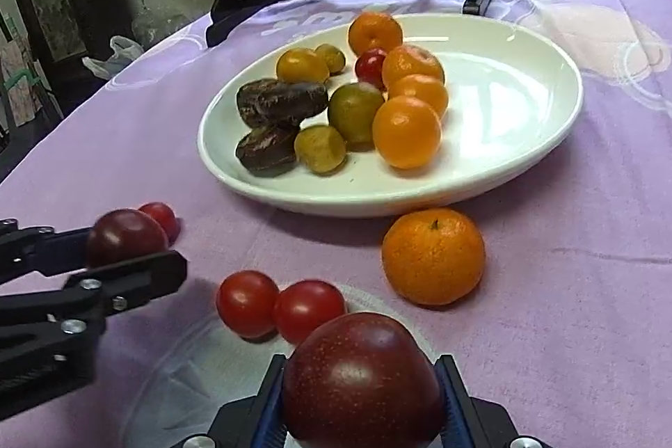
[request] If x increases rightward in the image, is the image x of the red tomato seen at 243,300 minus the image x of the orange seen at 433,253 negative or positive?
[reply] Negative
[request] If the image were mirrored left-to-right, which side would the red tomato seen at 243,300 be on relative to the orange seen at 433,253, right or left?
[reply] Right
